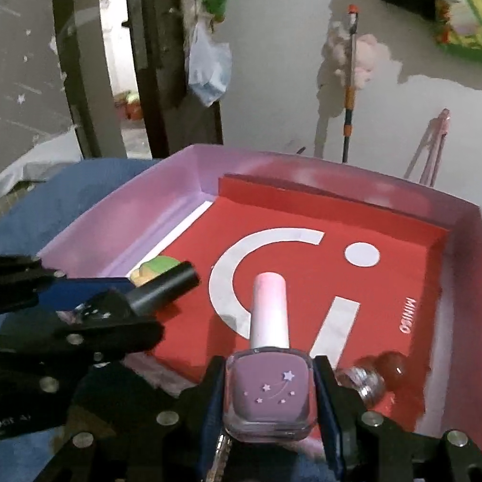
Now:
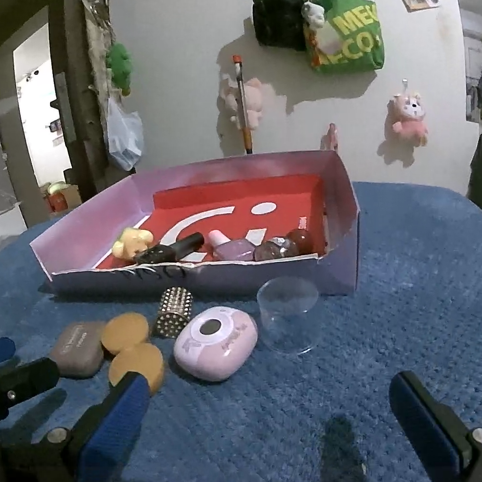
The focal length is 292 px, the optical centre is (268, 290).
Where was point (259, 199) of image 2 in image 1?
[359, 233]
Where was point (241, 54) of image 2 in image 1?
[358, 5]
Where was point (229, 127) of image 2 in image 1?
[332, 80]
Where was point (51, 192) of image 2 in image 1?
[129, 100]
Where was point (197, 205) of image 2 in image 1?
[275, 211]
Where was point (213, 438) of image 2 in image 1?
out of view
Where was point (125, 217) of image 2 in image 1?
[181, 195]
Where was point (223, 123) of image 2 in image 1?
[326, 74]
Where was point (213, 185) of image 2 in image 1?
[303, 192]
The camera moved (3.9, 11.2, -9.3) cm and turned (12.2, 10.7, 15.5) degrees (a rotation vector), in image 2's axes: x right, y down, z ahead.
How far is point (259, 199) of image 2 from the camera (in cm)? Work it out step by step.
Match in image 1: (359, 233)
Lens distortion: too large to triangulate
Depth ≈ 38.5 cm
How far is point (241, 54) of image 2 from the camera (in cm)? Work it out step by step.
Match in image 1: (358, 5)
Lens distortion: too large to triangulate
Depth ≈ 99.4 cm
